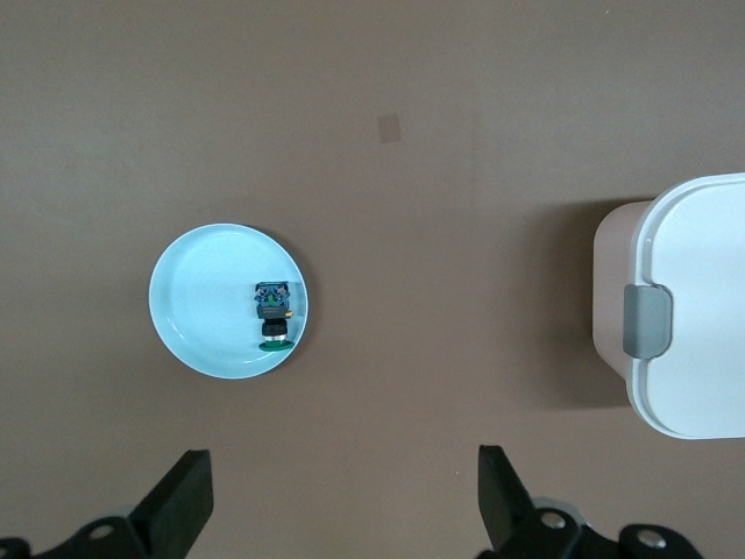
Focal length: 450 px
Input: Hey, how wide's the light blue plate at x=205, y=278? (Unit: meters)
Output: 0.182 meters.
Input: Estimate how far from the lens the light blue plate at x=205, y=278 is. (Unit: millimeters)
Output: 528 millimeters.
